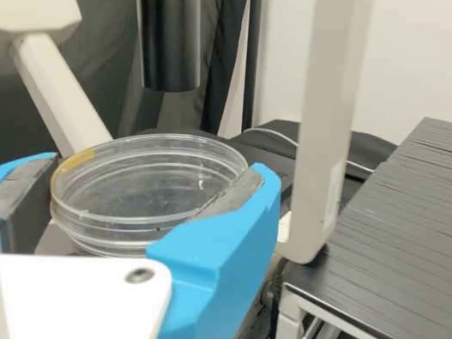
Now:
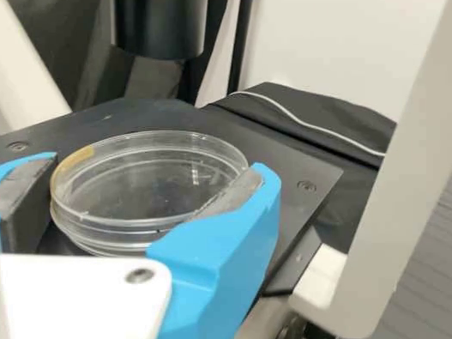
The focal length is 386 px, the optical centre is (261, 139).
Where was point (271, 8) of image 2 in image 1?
[274, 55]
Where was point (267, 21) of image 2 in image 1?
[272, 67]
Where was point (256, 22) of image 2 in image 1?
[263, 68]
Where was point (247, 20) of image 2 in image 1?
[254, 67]
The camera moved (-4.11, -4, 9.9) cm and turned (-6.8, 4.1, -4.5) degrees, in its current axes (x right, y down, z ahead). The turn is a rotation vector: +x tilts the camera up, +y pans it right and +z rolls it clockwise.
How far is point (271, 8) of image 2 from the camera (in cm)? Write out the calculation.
In image 1: (274, 55)
Lens distortion: small
Corrected for the turn = (274, 55) rotated by (6.8, -4.1, 4.5) degrees = (255, 6)
Disparity in x = 255 - 271 = -16 px
Pixels from centre = 255 - 261 = -6 px
Depth = (focal length * move right - pixels from centre * move ahead) / disparity = (386 * (-4.11) - (-6) * 9.9) / (-16) = (-1586.46 - (-59.4)) / (-16) = -1527.06 / (-16) = 95.4 cm
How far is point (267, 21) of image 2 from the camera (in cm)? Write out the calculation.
In image 1: (272, 67)
Lens distortion: small
Corrected for the turn = (272, 67) rotated by (6.8, -4.1, 4.5) degrees = (252, 18)
Disparity in x = 252 - 267 = -15 px
Pixels from centre = 252 - 261 = -9 px
Depth = (focal length * move right - pixels from centre * move ahead) / disparity = (386 * (-4.11) - (-9) * 9.9) / (-15) = (-1586.46 - (-89.1)) / (-15) = -1497.36 / (-15) = 99.8 cm
